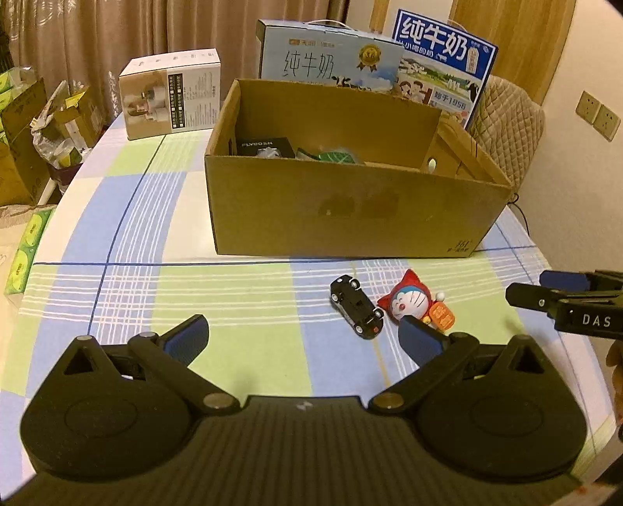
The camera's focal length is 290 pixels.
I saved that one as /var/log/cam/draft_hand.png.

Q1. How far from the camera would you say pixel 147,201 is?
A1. Roughly 35.3 centimetres.

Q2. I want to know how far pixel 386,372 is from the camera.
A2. The camera is 24.8 centimetres from pixel 386,372.

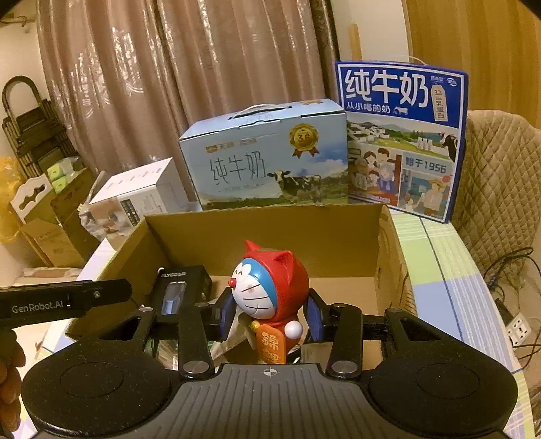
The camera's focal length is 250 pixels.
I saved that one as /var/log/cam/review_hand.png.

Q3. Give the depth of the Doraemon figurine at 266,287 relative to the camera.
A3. Somewhere near 11.5 centimetres.

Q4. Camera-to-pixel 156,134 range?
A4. Looks like 131.6 centimetres.

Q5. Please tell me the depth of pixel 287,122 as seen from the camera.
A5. The depth is 36.0 centimetres.

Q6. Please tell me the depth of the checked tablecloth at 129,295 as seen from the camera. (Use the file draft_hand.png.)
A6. Somewhere near 26.1 centimetres.

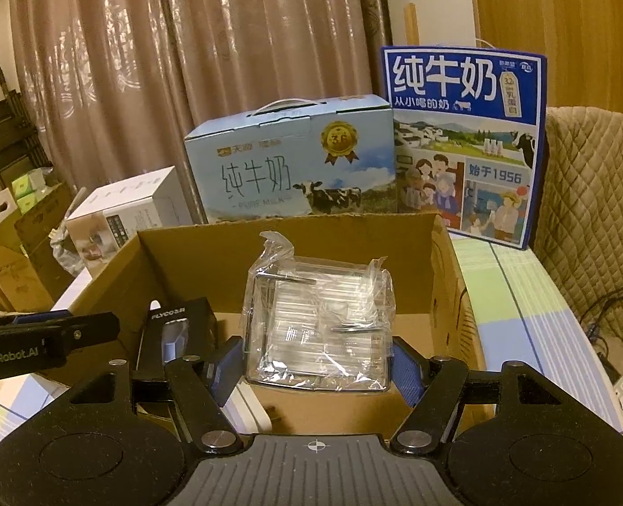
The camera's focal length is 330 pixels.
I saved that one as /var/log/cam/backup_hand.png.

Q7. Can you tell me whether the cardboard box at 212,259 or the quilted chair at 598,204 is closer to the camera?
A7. That's the cardboard box.

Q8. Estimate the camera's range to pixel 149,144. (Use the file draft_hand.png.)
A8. Approximately 44.1 centimetres.

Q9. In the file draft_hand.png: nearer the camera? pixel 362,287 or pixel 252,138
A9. It's pixel 362,287.

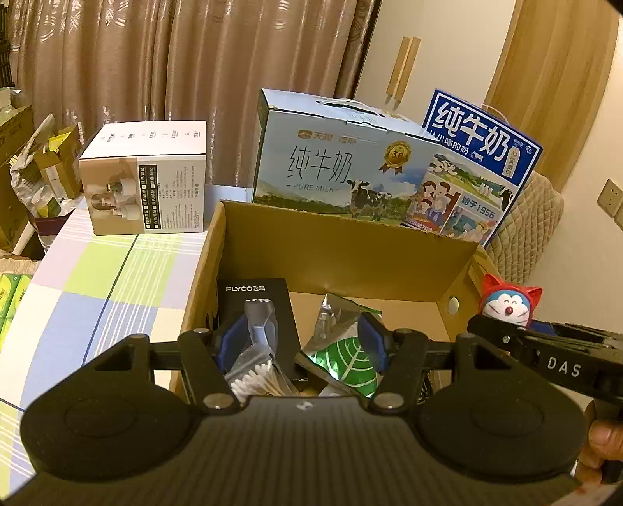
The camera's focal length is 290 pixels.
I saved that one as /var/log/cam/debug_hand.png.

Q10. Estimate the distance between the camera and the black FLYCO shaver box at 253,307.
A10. Roughly 29.4 centimetres.

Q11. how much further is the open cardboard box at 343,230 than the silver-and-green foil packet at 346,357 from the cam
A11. About 8.1 centimetres further away.

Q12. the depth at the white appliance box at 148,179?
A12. The camera is 33.6 centimetres from the white appliance box at 148,179.

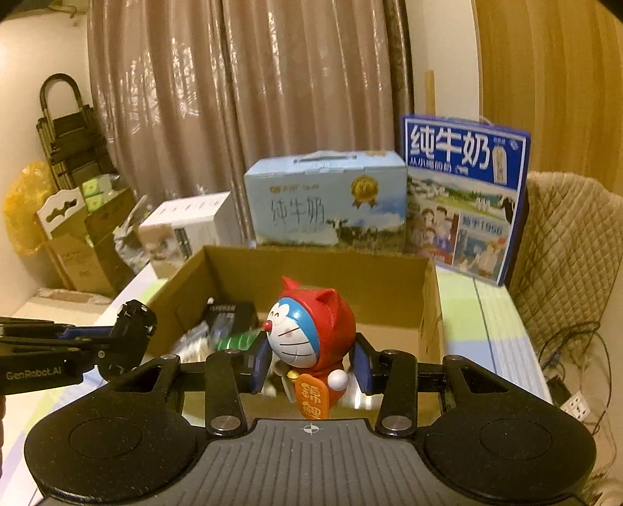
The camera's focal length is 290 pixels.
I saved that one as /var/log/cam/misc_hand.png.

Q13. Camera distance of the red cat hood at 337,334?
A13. Its depth is about 11.8 centimetres.

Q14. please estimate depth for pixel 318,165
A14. About 46.8 centimetres from the camera.

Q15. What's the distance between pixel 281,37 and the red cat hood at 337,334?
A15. They're about 142.2 centimetres apart.

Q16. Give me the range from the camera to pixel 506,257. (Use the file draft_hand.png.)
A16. That's 37.8 centimetres.

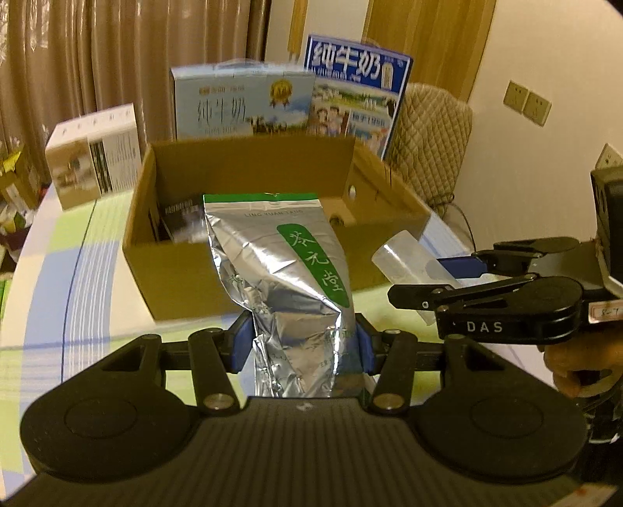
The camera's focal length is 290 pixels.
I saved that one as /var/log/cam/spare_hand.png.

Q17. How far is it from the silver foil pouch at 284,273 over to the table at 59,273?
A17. 40.2 centimetres

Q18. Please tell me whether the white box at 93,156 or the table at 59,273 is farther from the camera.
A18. The white box is further away.

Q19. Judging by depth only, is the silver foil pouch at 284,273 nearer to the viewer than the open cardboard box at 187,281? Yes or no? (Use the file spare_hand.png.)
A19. yes

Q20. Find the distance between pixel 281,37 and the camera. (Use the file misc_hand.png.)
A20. The depth is 101.9 centimetres.

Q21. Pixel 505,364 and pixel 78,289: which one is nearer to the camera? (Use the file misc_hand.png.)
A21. That's pixel 505,364.

